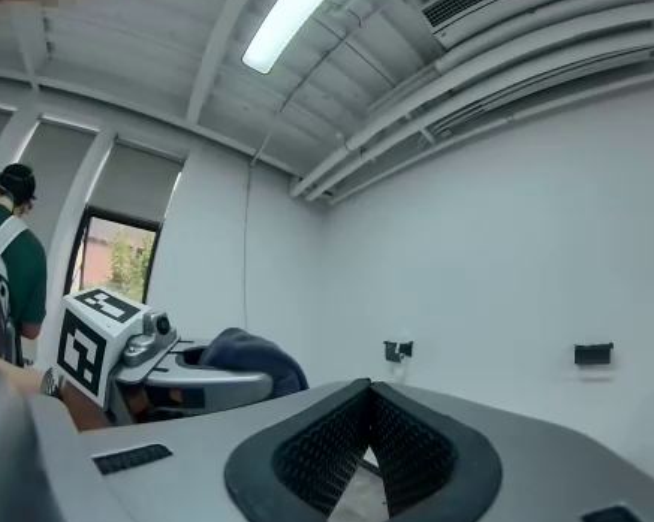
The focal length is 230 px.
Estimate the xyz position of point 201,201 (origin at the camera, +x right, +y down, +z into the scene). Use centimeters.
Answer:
(-103.6, -48.5, 178.3)

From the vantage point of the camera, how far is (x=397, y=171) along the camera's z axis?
181.2cm

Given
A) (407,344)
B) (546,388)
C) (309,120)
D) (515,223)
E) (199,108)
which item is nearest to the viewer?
(546,388)

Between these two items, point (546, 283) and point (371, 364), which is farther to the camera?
point (371, 364)

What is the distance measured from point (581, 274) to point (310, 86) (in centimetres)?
211.3

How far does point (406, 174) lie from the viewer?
171.9 centimetres

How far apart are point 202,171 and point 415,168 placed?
1.768 metres

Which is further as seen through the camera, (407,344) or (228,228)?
(228,228)

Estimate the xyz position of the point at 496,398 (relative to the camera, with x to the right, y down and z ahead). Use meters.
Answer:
(0.837, 0.718, 0.829)

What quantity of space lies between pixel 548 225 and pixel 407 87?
1.274 metres

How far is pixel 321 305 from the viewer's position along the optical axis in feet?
7.330

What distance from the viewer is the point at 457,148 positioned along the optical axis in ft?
4.488

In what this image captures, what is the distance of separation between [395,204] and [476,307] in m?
1.035

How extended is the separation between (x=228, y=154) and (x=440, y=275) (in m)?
2.071

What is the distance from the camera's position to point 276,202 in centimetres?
219.4

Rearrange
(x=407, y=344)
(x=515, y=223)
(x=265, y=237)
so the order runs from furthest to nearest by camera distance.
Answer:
(x=265, y=237)
(x=407, y=344)
(x=515, y=223)

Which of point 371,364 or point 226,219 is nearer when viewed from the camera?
point 371,364

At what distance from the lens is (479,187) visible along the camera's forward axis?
1.180 meters

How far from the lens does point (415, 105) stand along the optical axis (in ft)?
3.809

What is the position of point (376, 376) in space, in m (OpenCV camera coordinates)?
(0.336, 0.843, 1.498)

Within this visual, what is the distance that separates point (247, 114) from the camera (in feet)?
5.744

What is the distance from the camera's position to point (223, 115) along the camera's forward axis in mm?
1771

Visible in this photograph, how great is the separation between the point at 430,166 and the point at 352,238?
923 mm
